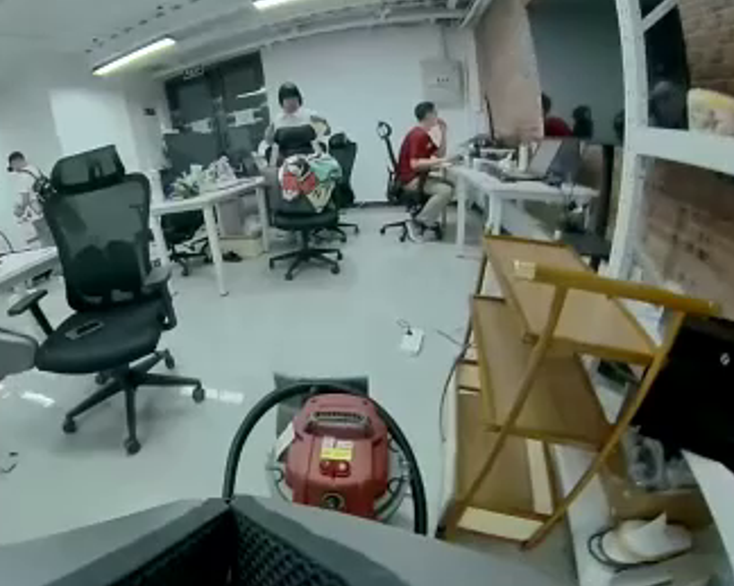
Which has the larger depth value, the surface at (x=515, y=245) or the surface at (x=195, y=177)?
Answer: The surface at (x=195, y=177)
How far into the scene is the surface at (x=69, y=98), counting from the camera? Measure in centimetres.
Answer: 298 centimeters
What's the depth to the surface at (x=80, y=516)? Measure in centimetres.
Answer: 74 centimeters
